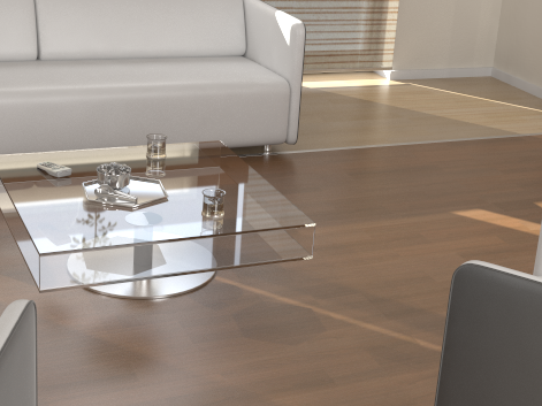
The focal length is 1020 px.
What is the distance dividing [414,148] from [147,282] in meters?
2.09

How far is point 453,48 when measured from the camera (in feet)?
21.9

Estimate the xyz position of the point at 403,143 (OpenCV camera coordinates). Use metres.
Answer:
(0.69, -0.31, 5.29)

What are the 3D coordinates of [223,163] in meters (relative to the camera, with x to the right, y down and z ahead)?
(-0.18, -0.15, 3.90)

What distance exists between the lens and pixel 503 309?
228 cm

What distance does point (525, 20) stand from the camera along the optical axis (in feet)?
21.3

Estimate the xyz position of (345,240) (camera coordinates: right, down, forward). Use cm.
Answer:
(30, 15, 405)

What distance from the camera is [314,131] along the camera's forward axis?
538 centimetres

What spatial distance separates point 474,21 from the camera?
6.66 meters

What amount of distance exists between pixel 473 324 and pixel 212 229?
46.6 inches

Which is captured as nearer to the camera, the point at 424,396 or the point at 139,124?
the point at 424,396

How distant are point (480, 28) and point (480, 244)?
9.77 ft

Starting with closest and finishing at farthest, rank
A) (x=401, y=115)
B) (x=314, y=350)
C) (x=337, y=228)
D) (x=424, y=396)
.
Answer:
(x=424, y=396)
(x=314, y=350)
(x=337, y=228)
(x=401, y=115)

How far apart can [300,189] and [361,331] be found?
1.31 meters

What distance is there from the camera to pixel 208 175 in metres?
3.77

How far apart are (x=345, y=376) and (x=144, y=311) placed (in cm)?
73

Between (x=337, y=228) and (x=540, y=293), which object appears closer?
(x=540, y=293)

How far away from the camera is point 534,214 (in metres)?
4.45

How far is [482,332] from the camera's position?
2.33 metres

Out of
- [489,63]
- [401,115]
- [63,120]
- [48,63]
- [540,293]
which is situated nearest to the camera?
[540,293]

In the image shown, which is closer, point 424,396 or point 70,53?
point 424,396

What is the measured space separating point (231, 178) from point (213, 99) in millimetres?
1019

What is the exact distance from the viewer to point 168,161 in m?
3.88
